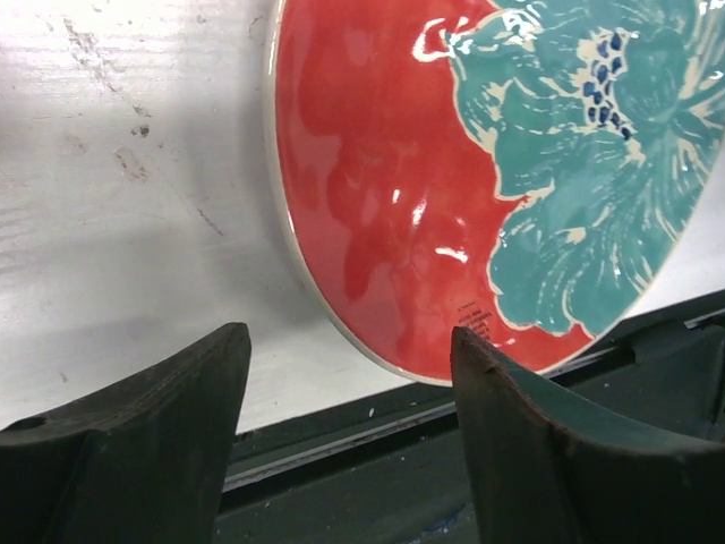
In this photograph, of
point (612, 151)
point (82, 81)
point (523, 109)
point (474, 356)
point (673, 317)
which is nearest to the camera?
point (474, 356)

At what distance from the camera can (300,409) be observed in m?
0.206

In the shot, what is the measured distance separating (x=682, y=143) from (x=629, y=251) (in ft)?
0.179

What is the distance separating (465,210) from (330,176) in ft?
0.208

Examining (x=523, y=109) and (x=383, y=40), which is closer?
(x=383, y=40)

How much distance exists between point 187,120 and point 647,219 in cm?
20.7

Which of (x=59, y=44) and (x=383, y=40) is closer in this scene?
(x=59, y=44)

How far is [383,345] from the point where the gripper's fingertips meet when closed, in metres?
0.036

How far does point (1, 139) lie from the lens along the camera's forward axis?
0.444ft

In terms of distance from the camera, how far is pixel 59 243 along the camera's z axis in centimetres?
14.9

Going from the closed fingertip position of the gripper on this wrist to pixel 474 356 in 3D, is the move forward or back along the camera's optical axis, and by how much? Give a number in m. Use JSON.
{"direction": "back", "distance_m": 0.034}

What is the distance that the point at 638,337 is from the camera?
0.976ft

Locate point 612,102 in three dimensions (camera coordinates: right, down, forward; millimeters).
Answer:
(109, -73, 211)

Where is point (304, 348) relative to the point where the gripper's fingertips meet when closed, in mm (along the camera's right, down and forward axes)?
(-19, 12, 48)

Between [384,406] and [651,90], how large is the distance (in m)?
0.186

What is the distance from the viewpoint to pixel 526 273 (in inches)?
8.54

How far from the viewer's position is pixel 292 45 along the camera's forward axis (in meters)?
0.138

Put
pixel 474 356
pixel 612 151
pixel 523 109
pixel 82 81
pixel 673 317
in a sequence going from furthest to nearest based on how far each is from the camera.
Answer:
pixel 673 317, pixel 612 151, pixel 523 109, pixel 82 81, pixel 474 356

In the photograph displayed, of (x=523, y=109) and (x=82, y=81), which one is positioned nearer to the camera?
(x=82, y=81)

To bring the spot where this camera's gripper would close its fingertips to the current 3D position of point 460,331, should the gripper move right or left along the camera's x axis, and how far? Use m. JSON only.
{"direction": "right", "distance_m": 0.032}

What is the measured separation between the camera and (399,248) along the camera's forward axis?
0.185m

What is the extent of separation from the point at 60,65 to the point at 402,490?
228 mm

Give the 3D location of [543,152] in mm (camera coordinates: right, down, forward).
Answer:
(75, -50, 204)

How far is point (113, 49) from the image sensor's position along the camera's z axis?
140 mm

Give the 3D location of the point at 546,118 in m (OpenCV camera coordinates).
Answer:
(0.075, -0.063, 0.199)

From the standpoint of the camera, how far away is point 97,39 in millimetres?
138

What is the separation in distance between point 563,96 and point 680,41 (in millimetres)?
61
